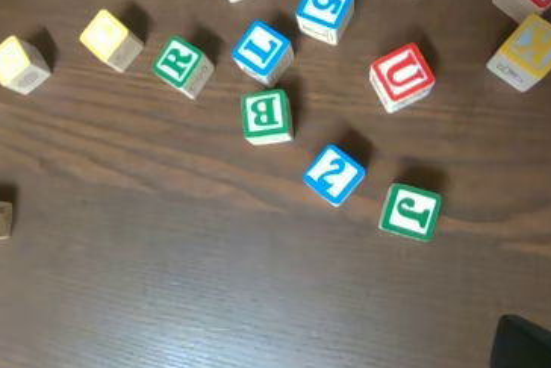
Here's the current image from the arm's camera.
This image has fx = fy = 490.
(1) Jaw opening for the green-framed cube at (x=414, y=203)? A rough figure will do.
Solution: Best guess: 3 cm.
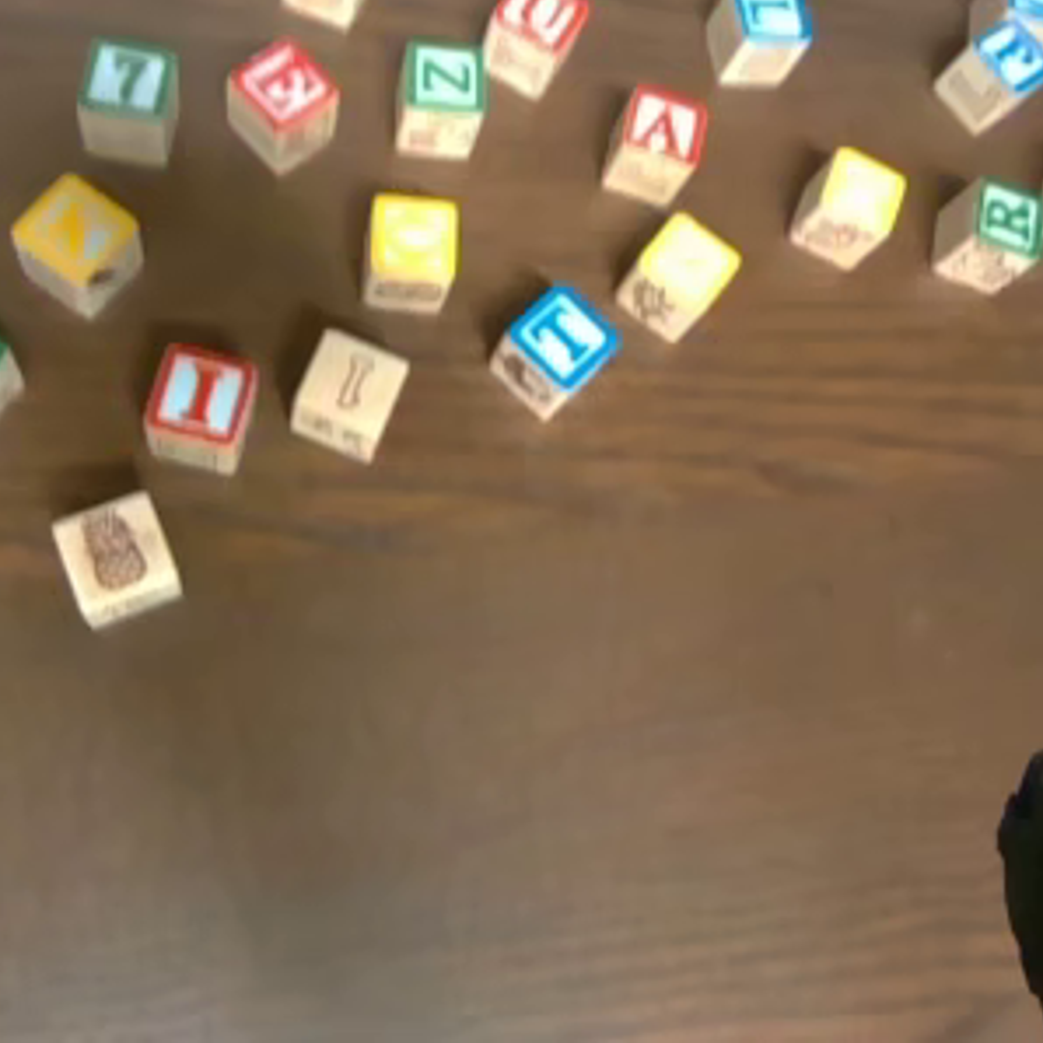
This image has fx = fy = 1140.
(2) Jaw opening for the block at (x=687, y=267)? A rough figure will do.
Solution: Best guess: 3 cm.
